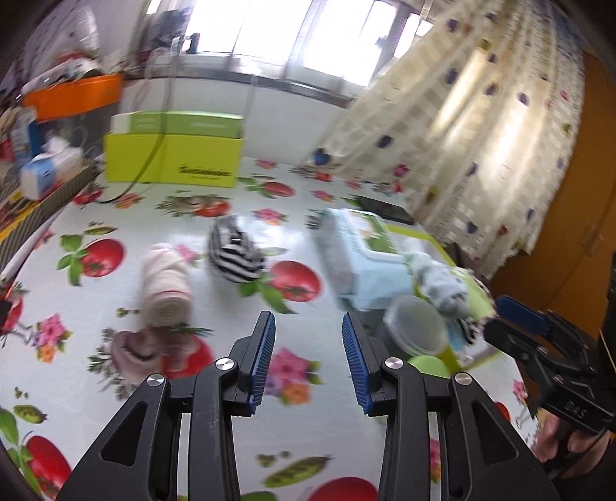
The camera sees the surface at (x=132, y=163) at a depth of 31.2 centimeters.
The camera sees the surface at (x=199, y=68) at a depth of 39.1 centimeters.
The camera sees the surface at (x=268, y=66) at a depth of 43.8 centimeters.
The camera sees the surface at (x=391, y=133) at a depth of 50.3 centimeters.
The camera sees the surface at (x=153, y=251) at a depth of 19.5 centimeters.
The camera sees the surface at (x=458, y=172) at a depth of 56.1 centimeters.
